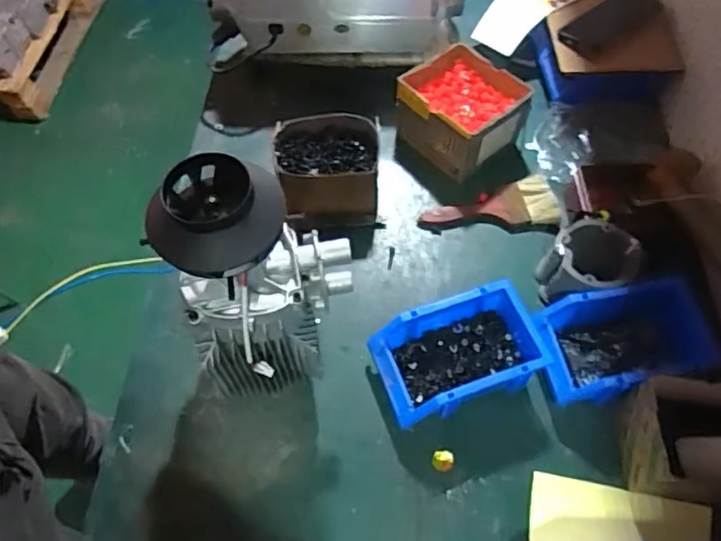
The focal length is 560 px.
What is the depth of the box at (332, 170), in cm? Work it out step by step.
Edge pixels: (325, 113), (325, 225)
Physical span ≈ 15.7 cm
Span in the image = 225 - 113 = 112 px
Distance from the camera = focal length × physical span / span in the image = 560 × 15.7 / 112 = 78.5 cm
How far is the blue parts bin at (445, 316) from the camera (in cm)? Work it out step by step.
Edge pixels: (382, 381), (535, 325)
Physical span ≈ 19.3 cm
Span in the image = √((535 - 382)² + (381 - 325)²) = 163 px
Distance from the camera = focal length × physical span / span in the image = 560 × 19.3 / 163 = 66.3 cm
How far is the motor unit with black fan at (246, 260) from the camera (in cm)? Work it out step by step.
Edge pixels: (229, 154), (229, 396)
Physical span ≈ 23.5 cm
Span in the image = 396 - 154 = 242 px
Distance from the camera = focal length × physical span / span in the image = 560 × 23.5 / 242 = 54.4 cm
